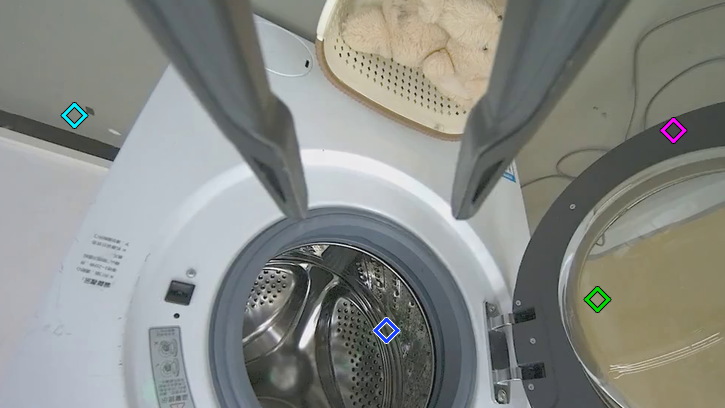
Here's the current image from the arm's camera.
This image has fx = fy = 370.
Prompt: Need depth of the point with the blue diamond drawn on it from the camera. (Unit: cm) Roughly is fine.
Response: 83

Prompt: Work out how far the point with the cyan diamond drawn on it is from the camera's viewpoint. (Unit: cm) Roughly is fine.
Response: 85

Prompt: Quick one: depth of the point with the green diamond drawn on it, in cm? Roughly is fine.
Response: 38

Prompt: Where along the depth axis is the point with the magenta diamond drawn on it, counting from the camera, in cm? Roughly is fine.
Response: 41

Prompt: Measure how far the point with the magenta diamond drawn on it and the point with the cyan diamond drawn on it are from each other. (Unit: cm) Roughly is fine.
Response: 111

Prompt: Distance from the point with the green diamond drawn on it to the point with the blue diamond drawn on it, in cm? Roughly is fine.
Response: 53

